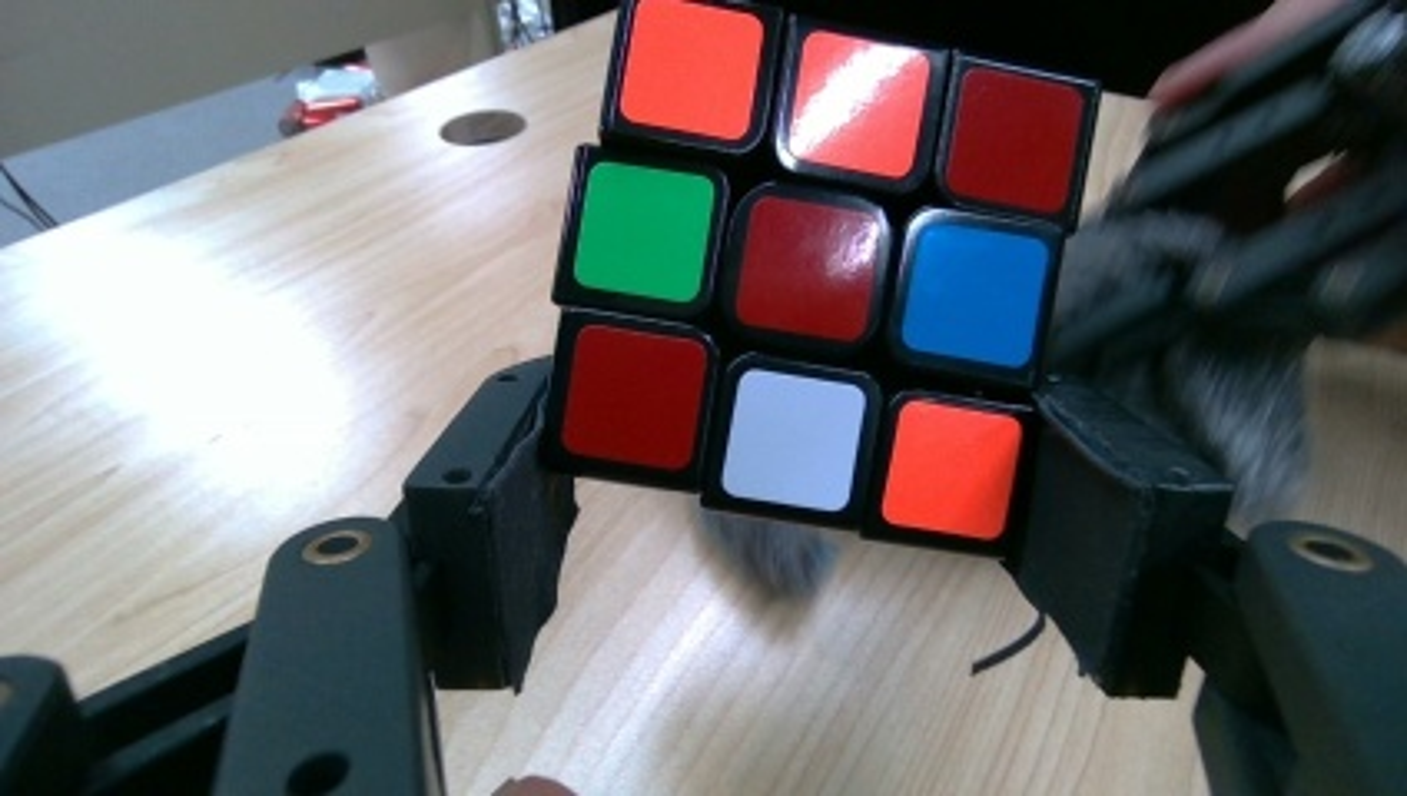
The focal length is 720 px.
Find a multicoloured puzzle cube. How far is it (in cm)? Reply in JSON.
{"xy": [827, 180], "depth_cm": 8.0}
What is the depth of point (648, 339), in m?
0.079
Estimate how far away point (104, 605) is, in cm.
19.0
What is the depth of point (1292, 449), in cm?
16.1
